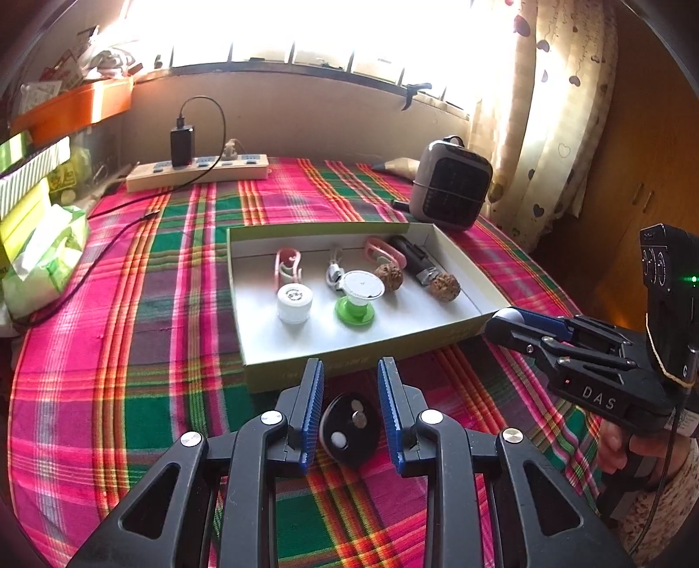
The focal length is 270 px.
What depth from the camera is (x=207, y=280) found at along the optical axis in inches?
8.59

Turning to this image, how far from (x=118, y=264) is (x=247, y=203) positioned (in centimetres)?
18.9

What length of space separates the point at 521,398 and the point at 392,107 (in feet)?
2.204

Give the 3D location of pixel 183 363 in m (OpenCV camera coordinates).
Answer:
(-0.116, 0.046, 0.159)

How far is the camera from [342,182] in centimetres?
46.3

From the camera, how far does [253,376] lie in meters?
0.142

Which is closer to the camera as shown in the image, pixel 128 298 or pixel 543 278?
pixel 128 298

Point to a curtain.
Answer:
(551, 109)

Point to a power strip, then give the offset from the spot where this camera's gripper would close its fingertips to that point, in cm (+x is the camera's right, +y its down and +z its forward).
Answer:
(197, 171), offset (-24.1, -23.5, 21.4)

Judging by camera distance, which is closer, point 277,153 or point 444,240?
point 444,240

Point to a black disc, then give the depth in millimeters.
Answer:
(347, 431), 135 millimeters

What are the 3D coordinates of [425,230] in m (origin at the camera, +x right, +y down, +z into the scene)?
(0.095, -0.083, 0.320)

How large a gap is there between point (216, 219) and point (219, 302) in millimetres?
140

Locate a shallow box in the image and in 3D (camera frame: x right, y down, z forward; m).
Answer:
(350, 350), at (0.001, 0.031, 0.158)

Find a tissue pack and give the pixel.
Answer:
(44, 258)

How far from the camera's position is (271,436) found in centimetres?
7.2

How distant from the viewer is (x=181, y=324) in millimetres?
180

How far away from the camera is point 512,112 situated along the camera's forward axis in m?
0.399

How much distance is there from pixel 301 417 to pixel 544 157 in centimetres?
101.8

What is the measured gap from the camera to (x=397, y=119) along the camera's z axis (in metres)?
0.574

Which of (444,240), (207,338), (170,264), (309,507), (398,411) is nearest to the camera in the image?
(398,411)

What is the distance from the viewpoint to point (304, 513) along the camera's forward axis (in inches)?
4.42
